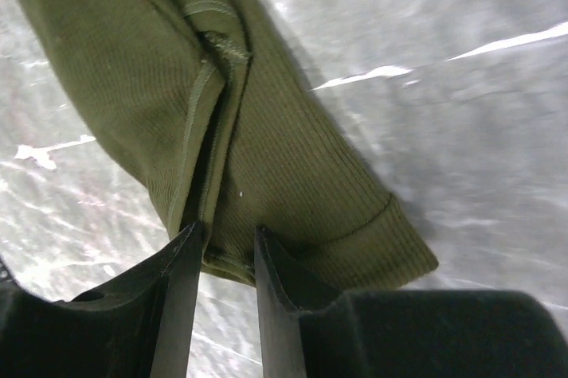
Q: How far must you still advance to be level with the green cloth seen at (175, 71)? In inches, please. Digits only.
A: 1.3
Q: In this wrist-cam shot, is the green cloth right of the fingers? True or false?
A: False.
